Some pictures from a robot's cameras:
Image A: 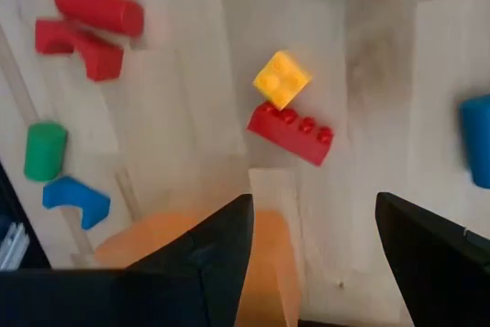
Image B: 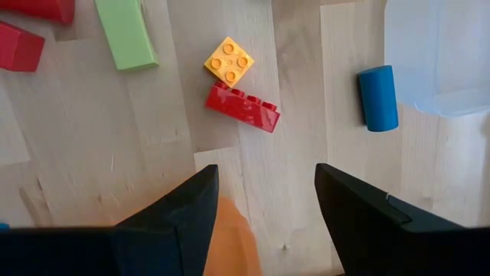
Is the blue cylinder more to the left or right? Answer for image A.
right
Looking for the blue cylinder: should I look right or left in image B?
right
